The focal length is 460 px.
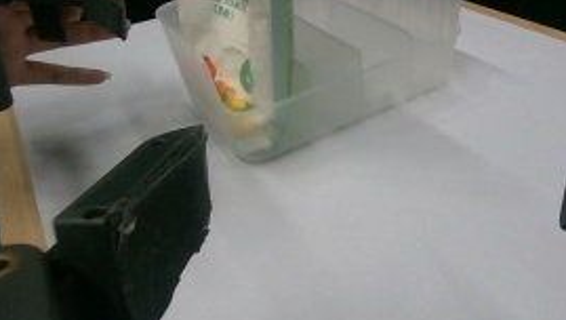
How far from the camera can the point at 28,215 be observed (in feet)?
1.145

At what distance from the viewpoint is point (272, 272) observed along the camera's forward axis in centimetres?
27.2

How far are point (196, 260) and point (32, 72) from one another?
8.09 inches

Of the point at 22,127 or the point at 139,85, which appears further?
the point at 139,85

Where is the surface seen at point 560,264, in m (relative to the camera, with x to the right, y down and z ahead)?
(0.157, 0.059, 0.244)

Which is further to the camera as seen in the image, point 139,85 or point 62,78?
point 139,85

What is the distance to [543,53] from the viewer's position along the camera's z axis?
0.437m

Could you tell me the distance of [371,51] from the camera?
0.410m

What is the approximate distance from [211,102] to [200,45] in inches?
2.07

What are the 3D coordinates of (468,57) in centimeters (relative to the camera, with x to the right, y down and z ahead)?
(19.1, -10.5, 44.8)

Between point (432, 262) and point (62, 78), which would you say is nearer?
point (432, 262)

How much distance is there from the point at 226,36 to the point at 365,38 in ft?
0.455

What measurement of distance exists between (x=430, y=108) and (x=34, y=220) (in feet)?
1.026

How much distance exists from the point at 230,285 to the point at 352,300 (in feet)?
0.229

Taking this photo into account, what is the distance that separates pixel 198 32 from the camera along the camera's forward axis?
36.4 centimetres

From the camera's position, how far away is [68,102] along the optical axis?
18.48 inches

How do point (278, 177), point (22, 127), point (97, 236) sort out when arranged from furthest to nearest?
point (22, 127) > point (278, 177) > point (97, 236)

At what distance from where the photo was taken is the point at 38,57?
56.4cm

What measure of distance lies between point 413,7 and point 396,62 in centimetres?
10.3

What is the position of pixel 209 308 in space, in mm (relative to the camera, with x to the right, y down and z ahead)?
(-38, 80, 259)

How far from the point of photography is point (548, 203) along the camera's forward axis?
0.280 m

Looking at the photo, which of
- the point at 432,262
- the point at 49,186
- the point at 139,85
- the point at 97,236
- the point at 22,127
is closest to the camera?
the point at 97,236

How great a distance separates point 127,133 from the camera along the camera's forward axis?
41.2 centimetres
